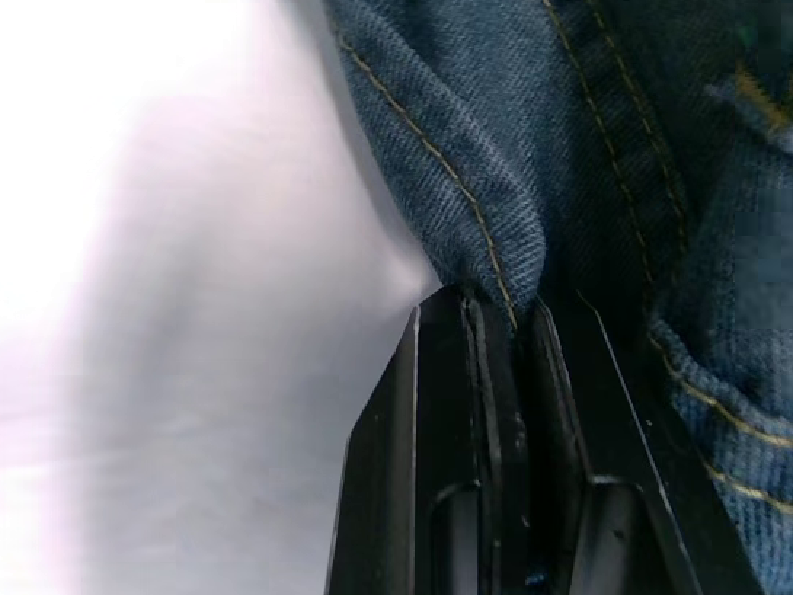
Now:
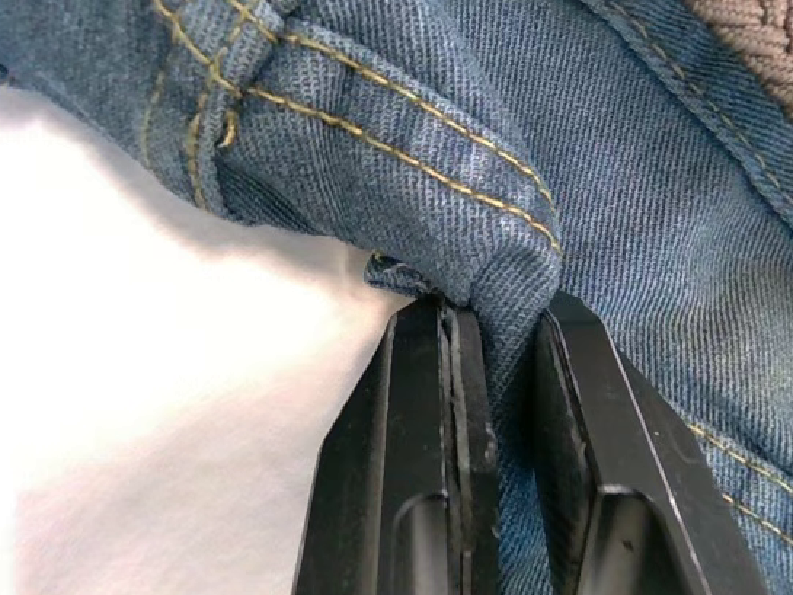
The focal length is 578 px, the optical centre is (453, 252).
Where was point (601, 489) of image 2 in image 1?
on the gripper
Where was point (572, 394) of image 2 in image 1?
on the gripper
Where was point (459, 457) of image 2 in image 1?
on the gripper
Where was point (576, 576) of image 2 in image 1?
on the gripper
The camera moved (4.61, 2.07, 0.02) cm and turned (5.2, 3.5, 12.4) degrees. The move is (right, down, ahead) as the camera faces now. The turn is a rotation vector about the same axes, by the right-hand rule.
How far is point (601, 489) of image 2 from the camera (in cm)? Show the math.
Match in image 1: it moves with the camera, so can't triangulate
Estimated depth ≈ 5.8 cm
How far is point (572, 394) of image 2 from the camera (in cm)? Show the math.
Match in image 1: it moves with the camera, so can't triangulate
Estimated depth ≈ 6.8 cm
